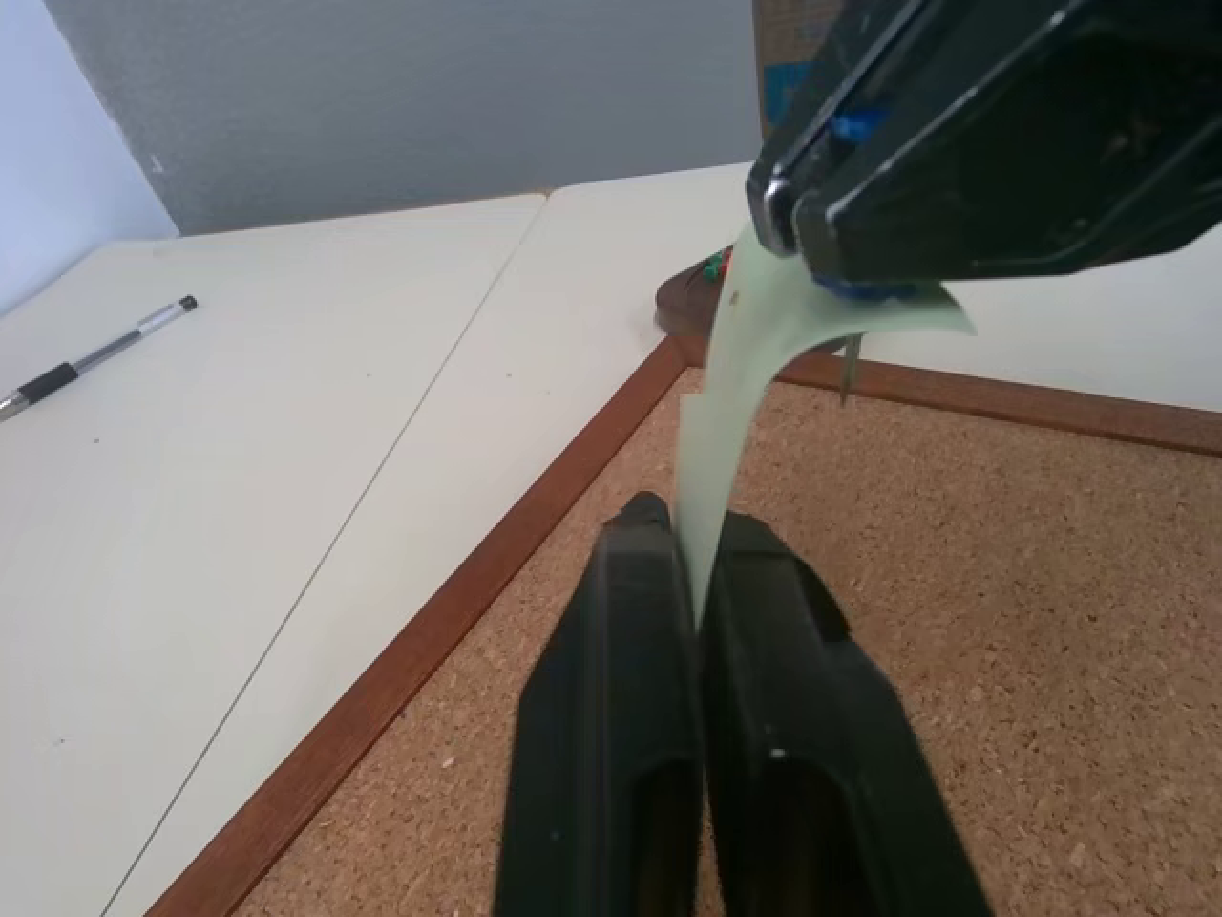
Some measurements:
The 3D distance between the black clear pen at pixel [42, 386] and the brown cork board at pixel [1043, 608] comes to 49 cm.
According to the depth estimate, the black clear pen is 41 cm from the camera.
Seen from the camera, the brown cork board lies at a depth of 18 cm.
